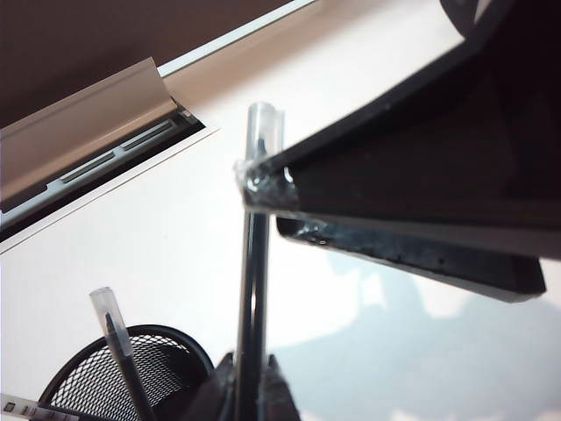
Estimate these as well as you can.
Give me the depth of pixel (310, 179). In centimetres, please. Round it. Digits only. 10
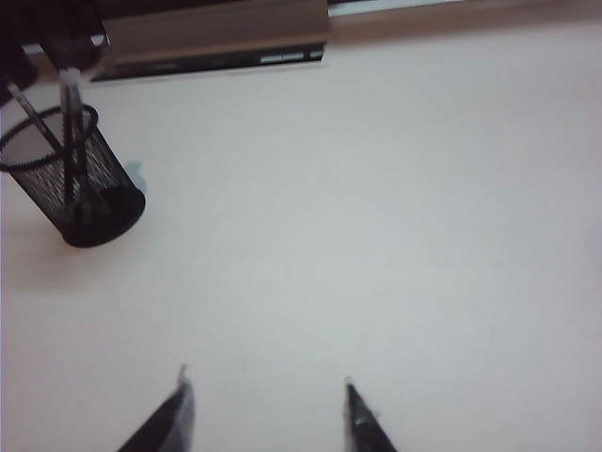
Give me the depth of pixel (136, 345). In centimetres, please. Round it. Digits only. 32
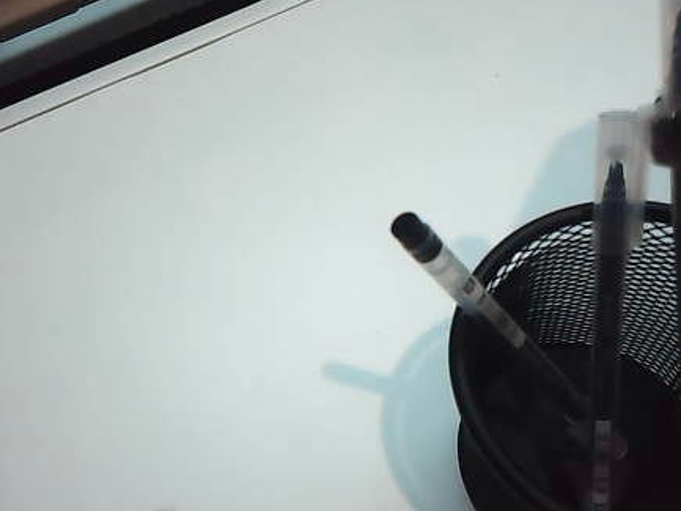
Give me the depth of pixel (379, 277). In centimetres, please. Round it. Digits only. 30
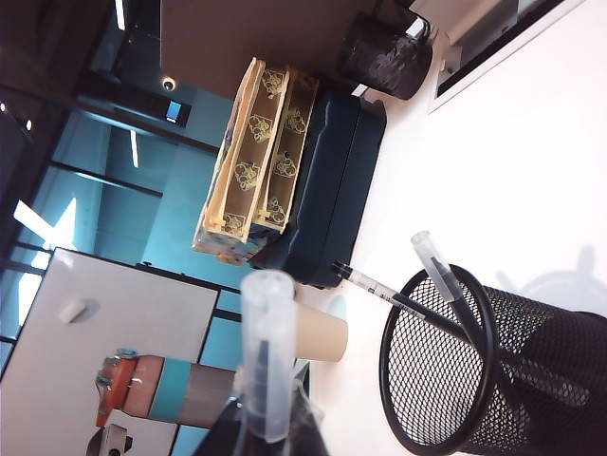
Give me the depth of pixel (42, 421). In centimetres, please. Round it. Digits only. 222
